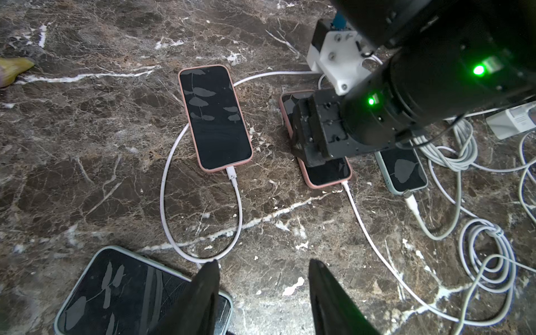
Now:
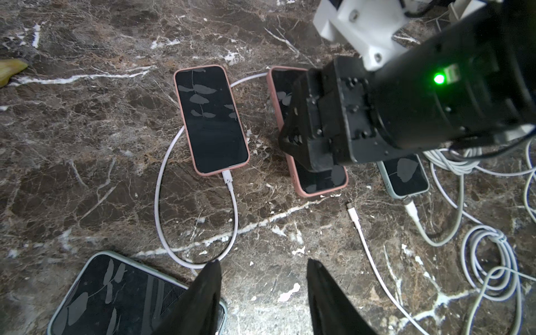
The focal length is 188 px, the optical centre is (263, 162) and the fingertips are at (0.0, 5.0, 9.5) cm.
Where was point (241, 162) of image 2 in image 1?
[244, 159]
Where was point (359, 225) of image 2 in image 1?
[360, 220]
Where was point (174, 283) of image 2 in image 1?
[180, 277]
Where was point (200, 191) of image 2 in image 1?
[205, 187]
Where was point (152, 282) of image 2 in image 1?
[160, 276]
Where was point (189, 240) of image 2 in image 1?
[194, 235]
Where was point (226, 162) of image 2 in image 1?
[229, 159]
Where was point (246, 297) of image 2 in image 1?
[252, 291]
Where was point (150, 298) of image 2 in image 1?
[157, 292]
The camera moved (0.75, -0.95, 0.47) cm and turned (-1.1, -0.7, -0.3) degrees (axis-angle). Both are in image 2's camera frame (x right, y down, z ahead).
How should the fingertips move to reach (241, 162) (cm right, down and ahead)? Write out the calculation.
In image 1: (244, 159)
Lens distortion: small
Without the rotation = (244, 159) rotated by (1.1, 0.7, 0.3) degrees = (246, 155)
Shift in y = 155 - 162 = -7 px, too small to triangulate
Estimated depth: about 25.2 cm
Right of the camera = (x - centre x) * depth / focal length = (241 - 263) * 25.2 / 188 = -2.9 cm
Down from the camera = (y - centre y) * depth / focal length = (162 - 162) * 25.2 / 188 = 0.0 cm
From the fingertips = (right, down, depth) - fingertips = (-2.9, 0.0, 25.2) - (0.0, 5.0, 9.5) = (-2.9, -5.0, 15.7) cm
Between the fingers? no
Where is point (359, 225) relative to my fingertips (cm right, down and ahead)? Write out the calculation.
In image 1: (360, 220)
Lens distortion: small
Without the rotation = (360, 220) rotated by (1.1, 0.7, 0.3) degrees = (362, 217)
Shift in y = 217 - 225 = -8 px, too small to triangulate
Estimated depth: about 25.6 cm
Right of the camera: about 13.1 cm
Down from the camera: about 8.0 cm
From the fingertips = (right, down, depth) - fingertips = (13.1, 8.0, 25.6) - (0.0, 5.0, 9.5) = (13.1, 3.0, 16.1) cm
Between the fingers? no
